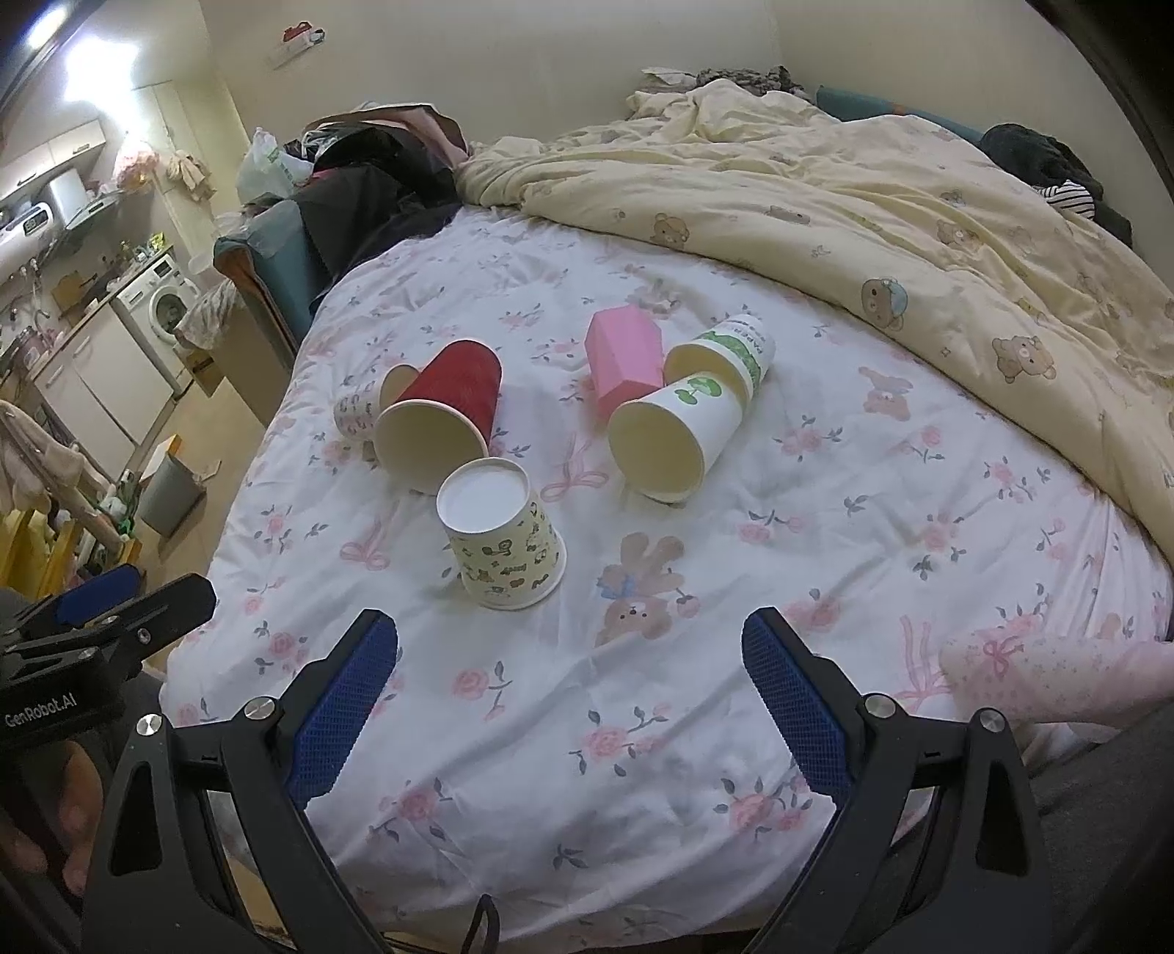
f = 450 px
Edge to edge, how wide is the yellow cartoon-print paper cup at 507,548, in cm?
I'd put it at 5.5 centimeters.
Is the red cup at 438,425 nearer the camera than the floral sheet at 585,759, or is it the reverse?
Going with the floral sheet.
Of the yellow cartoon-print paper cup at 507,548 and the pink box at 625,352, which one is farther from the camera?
Probably the pink box.
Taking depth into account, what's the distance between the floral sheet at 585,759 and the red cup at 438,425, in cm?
It comes to 22.3 centimeters.
